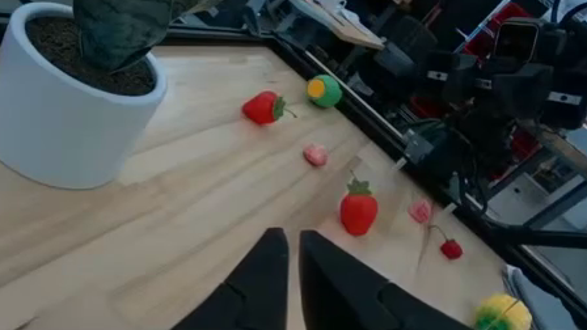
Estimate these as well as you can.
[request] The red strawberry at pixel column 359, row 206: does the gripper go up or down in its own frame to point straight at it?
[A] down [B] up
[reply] A
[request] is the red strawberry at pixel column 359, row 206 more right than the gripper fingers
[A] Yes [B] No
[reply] A
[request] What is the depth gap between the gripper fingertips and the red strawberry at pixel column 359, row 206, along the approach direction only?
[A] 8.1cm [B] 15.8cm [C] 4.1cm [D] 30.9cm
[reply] D
